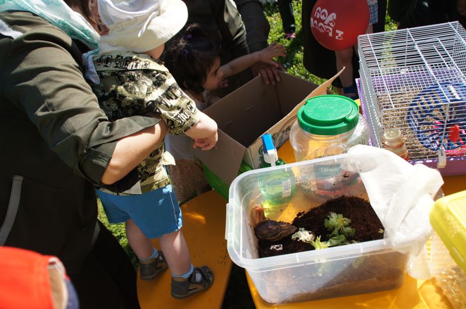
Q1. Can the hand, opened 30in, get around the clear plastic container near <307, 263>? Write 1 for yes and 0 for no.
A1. 1

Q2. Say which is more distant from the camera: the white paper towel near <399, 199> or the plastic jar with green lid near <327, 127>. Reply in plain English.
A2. In this photo, of the white paper towel near <399, 199> and the plastic jar with green lid near <327, 127>, the more distant one is the plastic jar with green lid.

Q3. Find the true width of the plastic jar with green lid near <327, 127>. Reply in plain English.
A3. The physical width of the plastic jar with green lid near <327, 127> comes out to 6.6in.

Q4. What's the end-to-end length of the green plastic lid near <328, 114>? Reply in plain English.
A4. The length of the green plastic lid near <328, 114> is about 5.1in.

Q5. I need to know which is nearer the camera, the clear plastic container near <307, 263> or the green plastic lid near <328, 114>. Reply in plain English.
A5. Of the clear plastic container near <307, 263> and the green plastic lid near <328, 114>, the shallower in depth is the clear plastic container.

